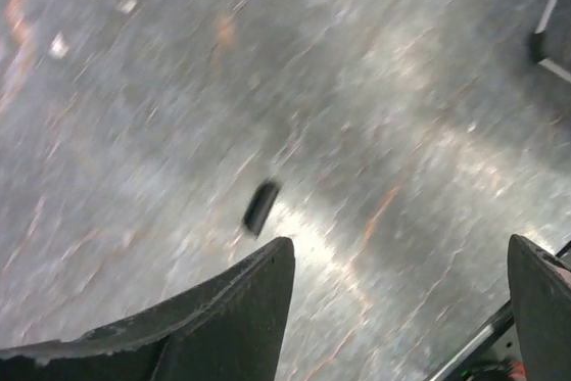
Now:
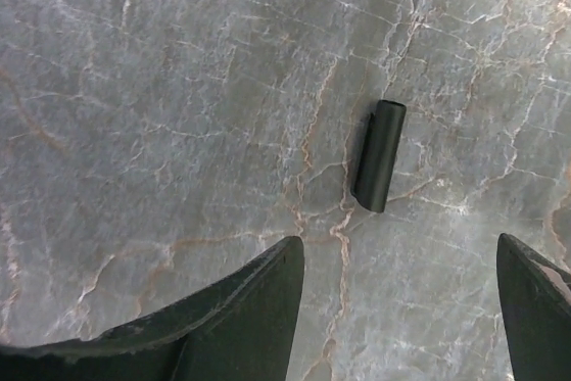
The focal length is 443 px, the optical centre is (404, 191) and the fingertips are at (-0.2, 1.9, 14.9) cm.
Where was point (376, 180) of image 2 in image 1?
[256, 220]
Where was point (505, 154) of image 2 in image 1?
[330, 222]
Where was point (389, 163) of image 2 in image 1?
[265, 213]
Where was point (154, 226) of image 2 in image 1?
[125, 222]
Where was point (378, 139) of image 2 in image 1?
[261, 202]
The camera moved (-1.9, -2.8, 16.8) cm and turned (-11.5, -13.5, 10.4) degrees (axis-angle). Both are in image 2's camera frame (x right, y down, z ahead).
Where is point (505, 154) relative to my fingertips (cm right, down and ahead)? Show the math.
Match in image 1: (330, 222)
Lens distortion: small
Without the rotation = (330, 222) rotated by (11.5, 13.5, -10.4) degrees = (433, 136)
Disparity in x = 433 - 505 = -72 px
Pixels from centre = 433 - 404 = 29 px
Depth = (focal length * move right - pixels from centre * move ahead) / disparity = (443 * (-1.9) - 29 * 16.8) / (-72) = (-841.7 - 487.2) / (-72) = -1328.9 / (-72) = 18.5 cm
Right of the camera = (x - centre x) * depth / focal length = (505 - 404) * 18.5 / 443 = 4.2 cm
Down from the camera = (y - centre y) * depth / focal length = (154 - 191) * 18.5 / 443 = -1.5 cm
From the fingertips = (right, down, depth) - fingertips = (4.2, -1.5, 18.5) - (-0.2, 1.9, 14.9) = (4.4, -3.4, 3.6) cm
Between the fingers? no
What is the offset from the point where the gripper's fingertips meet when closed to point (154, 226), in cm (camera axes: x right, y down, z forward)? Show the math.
Match in image 1: (125, 222)
Lens distortion: small
Without the rotation = (125, 222) rotated by (11.5, 13.5, -10.4) degrees = (256, 170)
Disparity in x = 256 - 154 = 102 px
Pixels from centre = 256 - 404 = -148 px
Depth = (focal length * move right - pixels from centre * move ahead) / disparity = (443 * (-1.9) - (-148) * 16.8) / 102 = (-841.7 - (-2486.4)) / 102 = 1644.7 / 102 = 16.1 cm
Right of the camera = (x - centre x) * depth / focal length = (154 - 404) * 16.1 / 443 = -9.1 cm
Down from the camera = (y - centre y) * depth / focal length = (226 - 191) * 16.1 / 443 = 1.3 cm
From the fingertips = (right, down, depth) - fingertips = (-9.1, 1.3, 16.1) - (-0.2, 1.9, 14.9) = (-8.9, -0.6, 1.2) cm
Between the fingers? no
